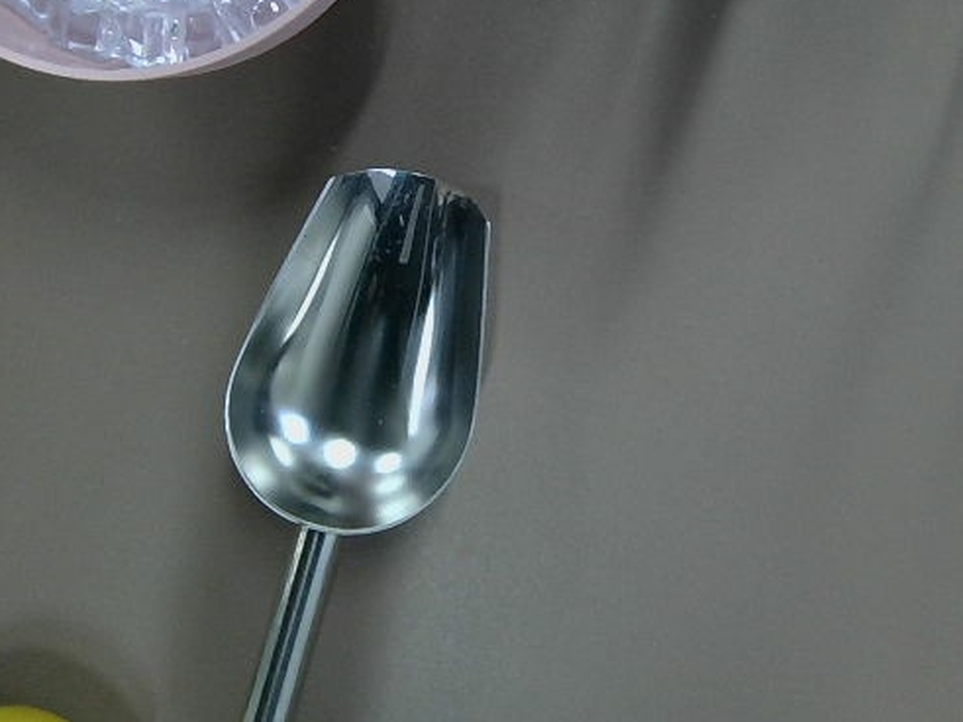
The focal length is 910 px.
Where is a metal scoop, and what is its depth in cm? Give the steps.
Position in the image: (365, 354)
Edges: (226, 397), (439, 498)
Span in pixels = √((439 - 226)² + (498 - 397)²) = 236 px
Real span ≈ 9.4 cm
Depth = focal length · real span / span in pixels = 910 · 9.4 / 236 = 36.2 cm
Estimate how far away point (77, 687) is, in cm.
40.4
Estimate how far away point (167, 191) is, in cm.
39.9
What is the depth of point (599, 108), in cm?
39.3
